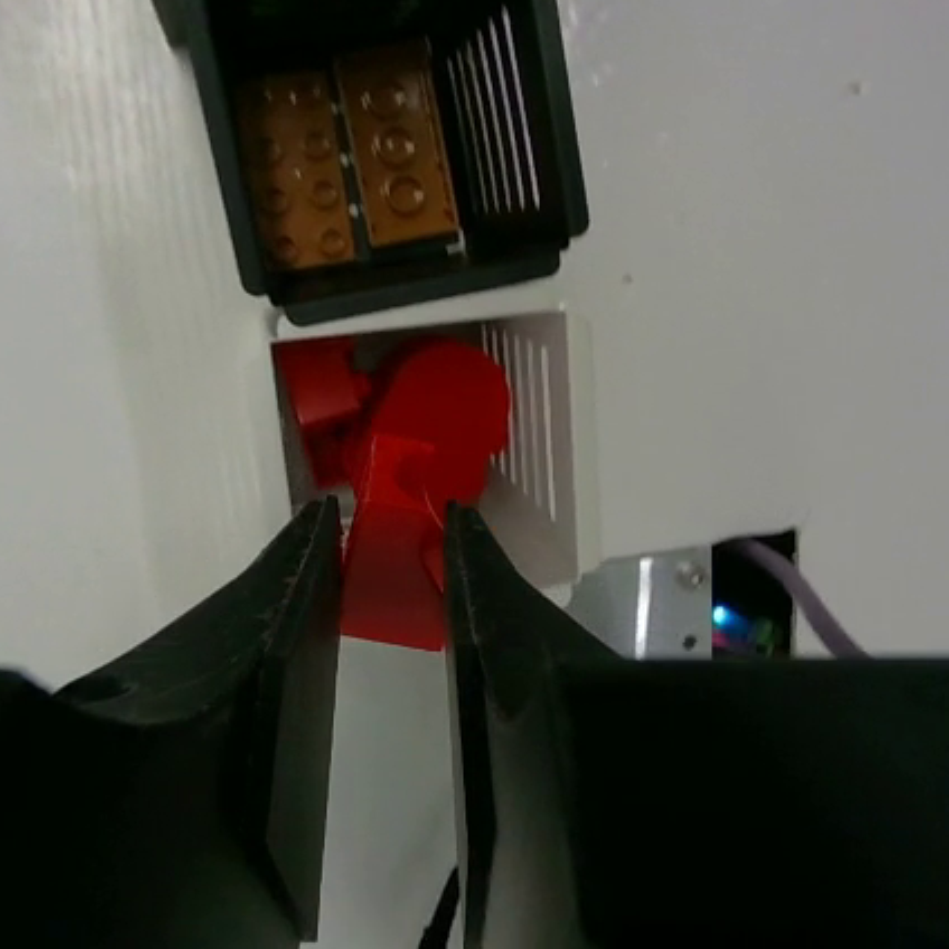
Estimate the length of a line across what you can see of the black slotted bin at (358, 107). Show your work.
Actual size ≈ 8.4 cm
Edges: (209, 133), (566, 73)
Apparent size = sqrt((566 - 209)^2 + (133 - 73)^2) = 362 px
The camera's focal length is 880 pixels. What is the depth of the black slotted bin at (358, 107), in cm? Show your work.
Distance from the camera = focal length * actual size / apparent size = 880 * 8.4 / 362 = 20.4 cm
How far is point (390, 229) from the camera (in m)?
0.298
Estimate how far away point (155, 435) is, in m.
0.305
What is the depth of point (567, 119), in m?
0.209
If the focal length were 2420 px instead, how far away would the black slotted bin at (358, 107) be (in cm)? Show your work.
Distance from the camera = focal length * actual size / apparent size = 2420 * 8.4 / 362 = 56.2 cm
